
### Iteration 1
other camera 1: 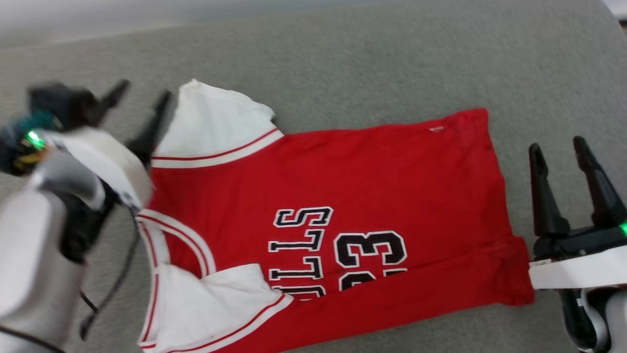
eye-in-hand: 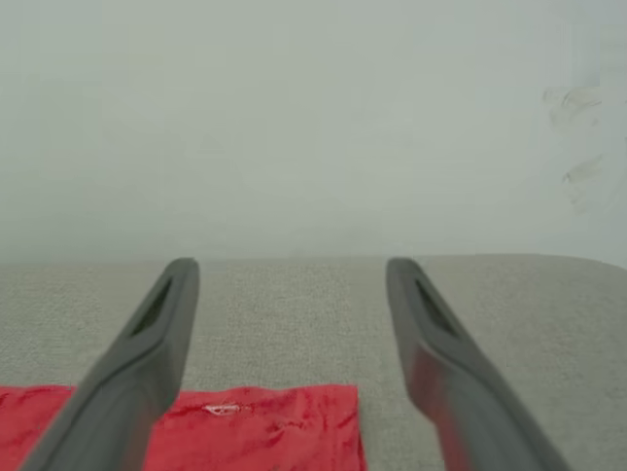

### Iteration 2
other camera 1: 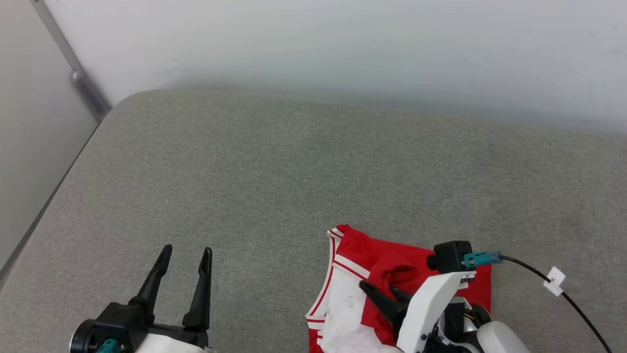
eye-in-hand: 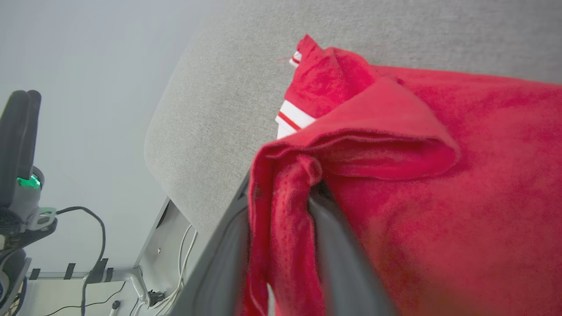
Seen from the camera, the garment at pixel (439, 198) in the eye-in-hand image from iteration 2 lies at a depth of 105 mm.
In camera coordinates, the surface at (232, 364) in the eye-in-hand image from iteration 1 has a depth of 311 mm.
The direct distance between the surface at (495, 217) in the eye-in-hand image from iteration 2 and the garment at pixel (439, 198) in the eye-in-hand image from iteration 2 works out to 23 mm.
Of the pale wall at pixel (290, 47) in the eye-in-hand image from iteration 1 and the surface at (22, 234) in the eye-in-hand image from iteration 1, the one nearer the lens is the pale wall at pixel (290, 47) in the eye-in-hand image from iteration 1.
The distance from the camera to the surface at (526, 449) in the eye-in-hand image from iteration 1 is 66 mm.
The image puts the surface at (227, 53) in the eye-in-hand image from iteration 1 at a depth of 542 mm.
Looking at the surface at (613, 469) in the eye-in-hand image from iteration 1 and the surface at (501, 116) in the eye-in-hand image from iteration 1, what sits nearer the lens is the surface at (613, 469) in the eye-in-hand image from iteration 1.
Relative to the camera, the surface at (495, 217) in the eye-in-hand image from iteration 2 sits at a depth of 91 mm.
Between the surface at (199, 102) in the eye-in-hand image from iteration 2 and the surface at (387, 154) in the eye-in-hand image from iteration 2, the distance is 296 mm.
